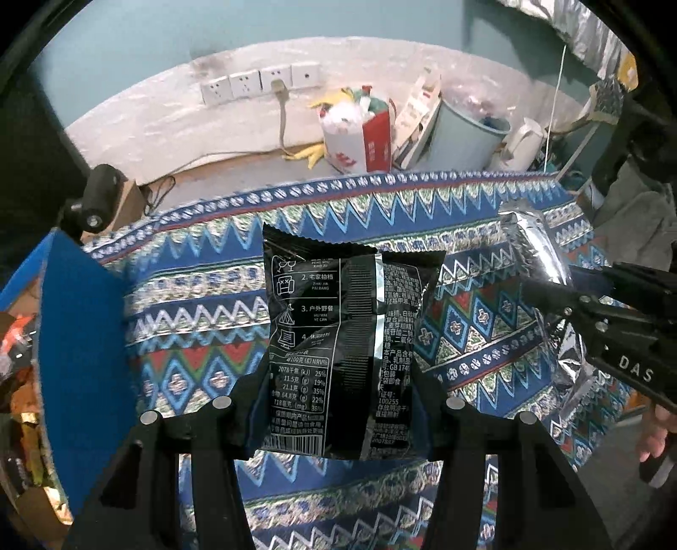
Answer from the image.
Which lies at a shorter distance from the camera: the patterned tablecloth seen at column 203, row 322 or the grey bin seen at column 466, row 136?
the patterned tablecloth
What depth does the camera see the white kettle seen at column 525, row 140 at, in inches?
approx. 26.1 inches
Straight-line distance, the silver foil packet seen at column 538, row 250 to the white kettle seen at column 525, row 140, in inches?
approx. 37.2 inches
Checking: how far is the silver foil packet seen at column 538, row 250 from my camera right now, in inches?
approx. 5.0 inches
Camera distance of the black snack bag seen at column 339, row 339, in inches?
approx. 3.7 inches
camera to the red-and-white bag seen at column 360, row 131 distance pls
Answer in inches.
approx. 20.7 inches
